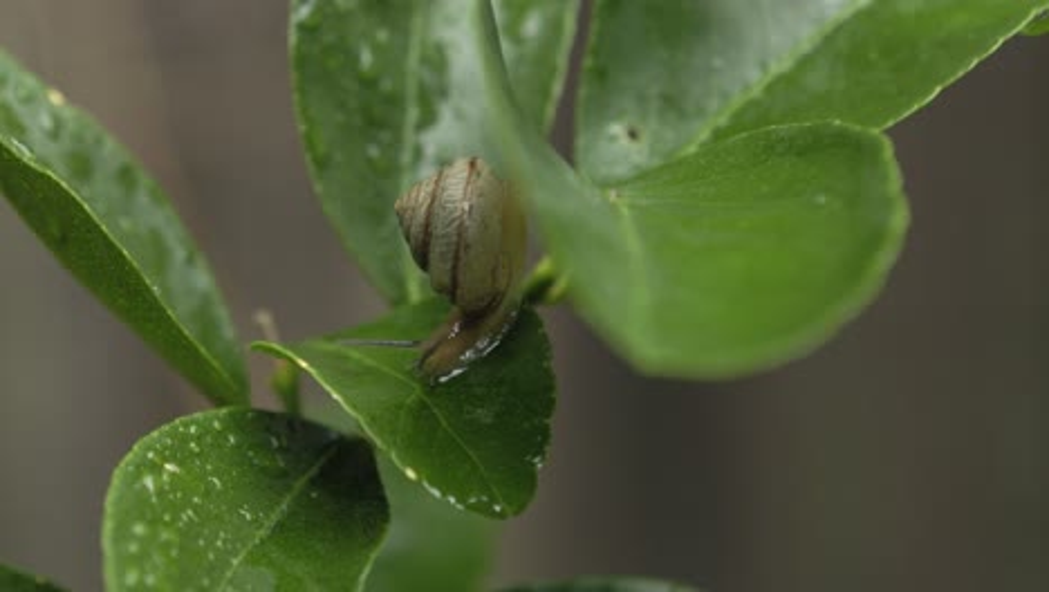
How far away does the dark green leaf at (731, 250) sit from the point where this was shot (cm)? about 20.3 cm
